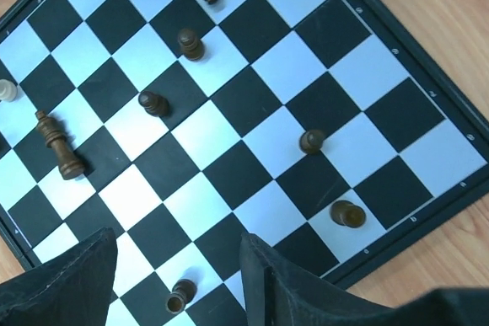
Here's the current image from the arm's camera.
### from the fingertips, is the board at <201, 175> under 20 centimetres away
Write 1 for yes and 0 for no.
1

